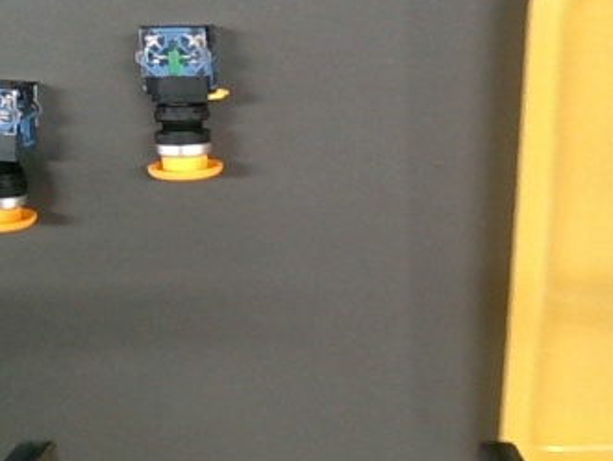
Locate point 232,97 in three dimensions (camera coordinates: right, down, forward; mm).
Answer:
(-40, -72, 387)

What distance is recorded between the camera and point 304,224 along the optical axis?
411 mm

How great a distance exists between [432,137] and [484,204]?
4.9cm

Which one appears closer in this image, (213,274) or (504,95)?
(504,95)

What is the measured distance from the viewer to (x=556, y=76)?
0.346m

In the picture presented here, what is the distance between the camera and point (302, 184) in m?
0.403

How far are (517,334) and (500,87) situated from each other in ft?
0.447

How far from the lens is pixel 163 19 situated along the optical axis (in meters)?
0.374

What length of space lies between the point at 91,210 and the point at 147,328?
8.0 cm

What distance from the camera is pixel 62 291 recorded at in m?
0.427

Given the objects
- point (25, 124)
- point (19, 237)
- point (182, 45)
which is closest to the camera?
point (182, 45)

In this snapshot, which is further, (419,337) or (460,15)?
(419,337)

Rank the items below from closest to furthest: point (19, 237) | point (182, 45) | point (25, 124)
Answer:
1. point (182, 45)
2. point (25, 124)
3. point (19, 237)

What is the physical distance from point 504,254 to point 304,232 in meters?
0.116

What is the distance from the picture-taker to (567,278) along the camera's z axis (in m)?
0.415

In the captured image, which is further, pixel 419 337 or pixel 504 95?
pixel 419 337

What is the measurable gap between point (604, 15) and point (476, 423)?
252mm

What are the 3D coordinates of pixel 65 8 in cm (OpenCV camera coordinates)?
(-12.7, -11.7, 37.2)

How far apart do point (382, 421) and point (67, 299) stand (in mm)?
208

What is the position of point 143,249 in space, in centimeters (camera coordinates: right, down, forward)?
(-9.5, 1.1, 41.7)

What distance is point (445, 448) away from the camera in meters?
0.461

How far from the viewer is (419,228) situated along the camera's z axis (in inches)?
16.15

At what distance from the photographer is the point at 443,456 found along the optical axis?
1.518 ft
